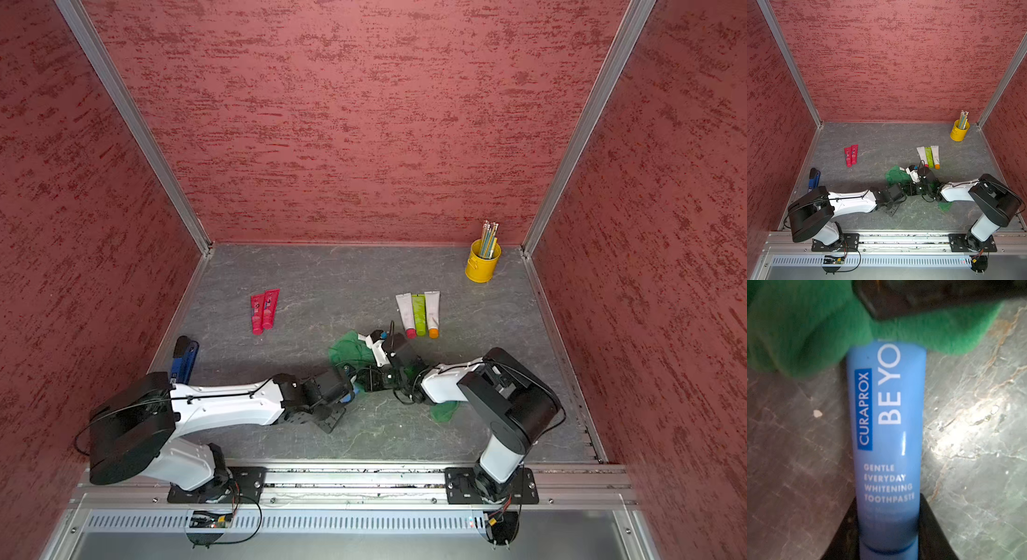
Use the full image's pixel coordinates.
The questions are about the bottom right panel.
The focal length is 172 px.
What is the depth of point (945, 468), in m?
0.096
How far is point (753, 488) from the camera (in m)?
0.098
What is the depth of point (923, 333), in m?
0.071
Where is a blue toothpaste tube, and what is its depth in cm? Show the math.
Position in the image: (888, 418)
Edges: (853, 450), (921, 450)
Apparent size = 921 - 853 = 68 px
Physical size ≈ 3.0 cm
Depth = focal length * physical size / apparent size = 172 * 3.0 / 68 = 7.6 cm
